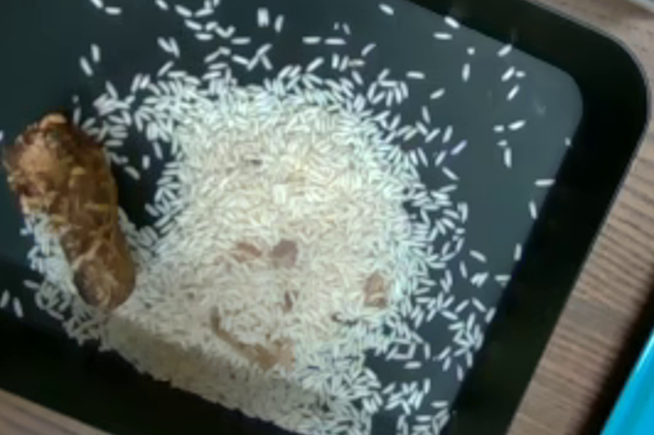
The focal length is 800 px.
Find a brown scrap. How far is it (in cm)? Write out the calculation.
Pixel: (55, 158)
Edge pixels: (35, 125), (123, 301)
Size in the image = √((123 - 35)² + (301 - 125)²) = 197 px
True size ≈ 6.7 cm
Distance = focal length · true size / size in the image = 800 · 6.7 / 197 = 27.2 cm
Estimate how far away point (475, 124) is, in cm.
29.5
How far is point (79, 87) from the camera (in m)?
0.289
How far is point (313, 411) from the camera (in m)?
0.303
